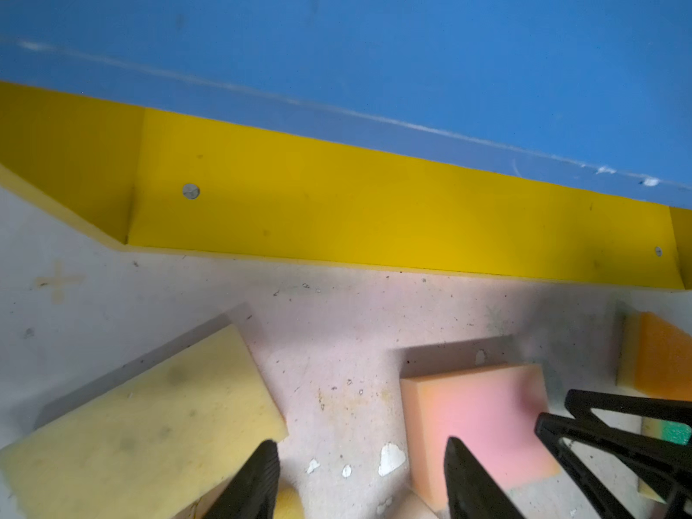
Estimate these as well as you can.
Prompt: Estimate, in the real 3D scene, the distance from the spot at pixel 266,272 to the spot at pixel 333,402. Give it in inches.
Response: 3.7 in

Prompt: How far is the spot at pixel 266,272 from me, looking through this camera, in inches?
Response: 8.0 in

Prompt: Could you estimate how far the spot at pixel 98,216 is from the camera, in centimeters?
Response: 15.2 cm

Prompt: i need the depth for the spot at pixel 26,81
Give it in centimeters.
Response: 6.9 cm

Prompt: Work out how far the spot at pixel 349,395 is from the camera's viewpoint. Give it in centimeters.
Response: 19.5 cm

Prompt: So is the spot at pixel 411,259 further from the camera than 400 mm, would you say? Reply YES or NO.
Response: NO

